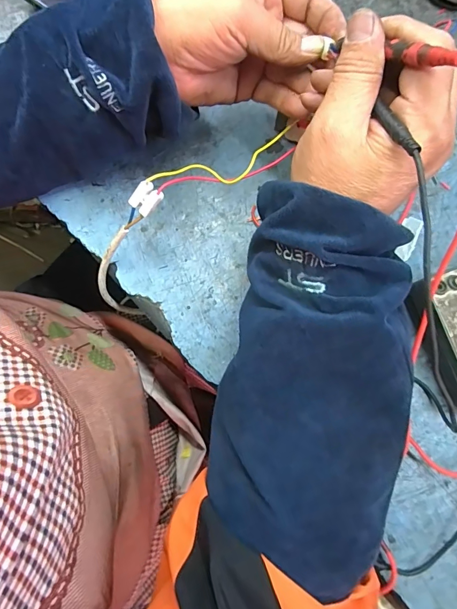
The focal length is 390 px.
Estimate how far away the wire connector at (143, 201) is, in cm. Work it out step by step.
Endpoints: (153, 182), (130, 207)
True size ~ 2.5 cm
Apparent size = sqrt((153 - 130)**2 + (207 - 182)**2) = 34 px
Distance from the camera = focal length * true size / apparent size = 390 * 2.5 / 34 = 28.7 cm
